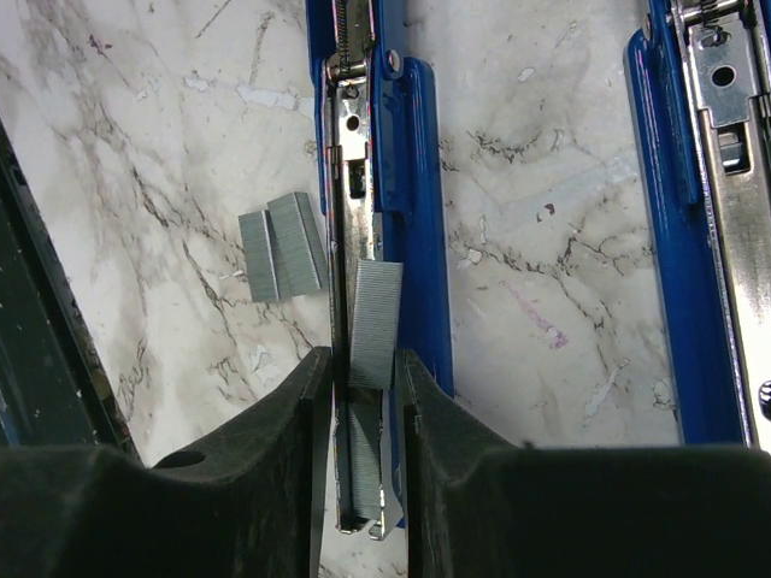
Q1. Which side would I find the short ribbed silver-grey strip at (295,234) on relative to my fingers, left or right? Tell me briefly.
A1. Left, I think.

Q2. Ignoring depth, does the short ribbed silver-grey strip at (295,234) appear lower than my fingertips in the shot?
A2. No.

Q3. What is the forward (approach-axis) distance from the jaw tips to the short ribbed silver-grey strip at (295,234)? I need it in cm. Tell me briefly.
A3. The short ribbed silver-grey strip at (295,234) is 5.1 centimetres ahead.

